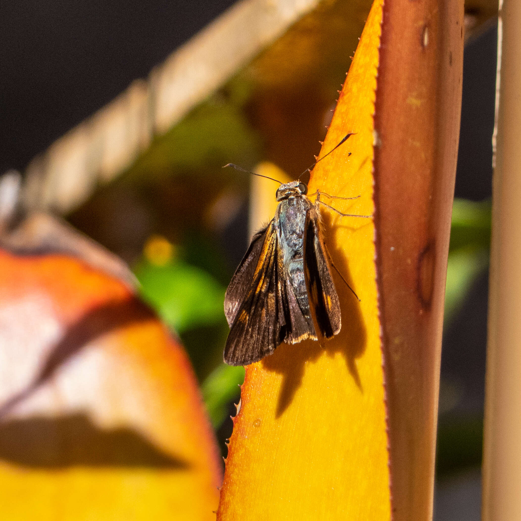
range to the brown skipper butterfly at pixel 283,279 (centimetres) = 8.5
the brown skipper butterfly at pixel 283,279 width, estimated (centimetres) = 1.2
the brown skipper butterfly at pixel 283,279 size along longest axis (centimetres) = 2.5
